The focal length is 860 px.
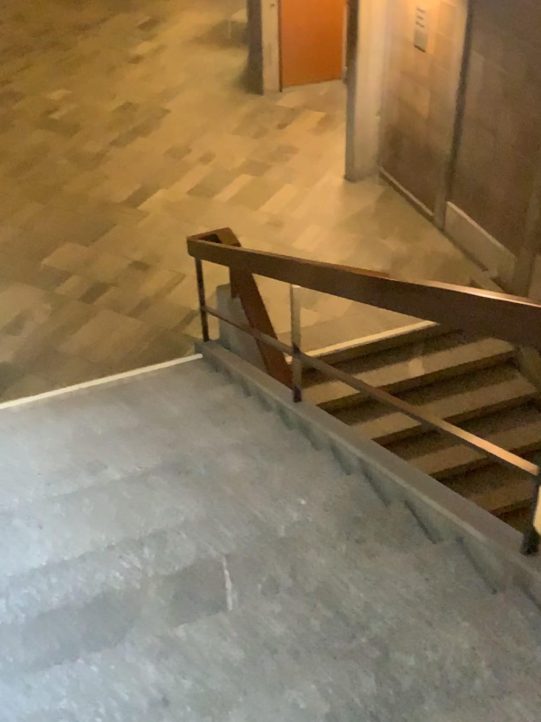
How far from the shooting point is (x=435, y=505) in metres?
2.98

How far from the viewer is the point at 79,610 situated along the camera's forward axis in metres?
2.86

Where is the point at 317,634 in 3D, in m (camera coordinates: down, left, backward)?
(0.79, -0.14, -2.50)

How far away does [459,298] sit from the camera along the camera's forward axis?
8.18 feet

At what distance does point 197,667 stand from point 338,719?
491 millimetres

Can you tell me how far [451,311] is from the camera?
8.26 feet

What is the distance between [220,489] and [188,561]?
669 mm

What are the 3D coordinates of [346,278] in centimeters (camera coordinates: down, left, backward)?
(-29, -26, -299)

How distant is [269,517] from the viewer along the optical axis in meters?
3.36

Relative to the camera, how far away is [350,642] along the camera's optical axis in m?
2.44

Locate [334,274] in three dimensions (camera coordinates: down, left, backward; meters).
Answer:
(-0.31, -0.23, -3.06)

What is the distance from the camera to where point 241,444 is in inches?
167

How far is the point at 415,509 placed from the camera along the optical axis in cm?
316

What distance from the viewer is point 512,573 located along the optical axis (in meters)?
2.57
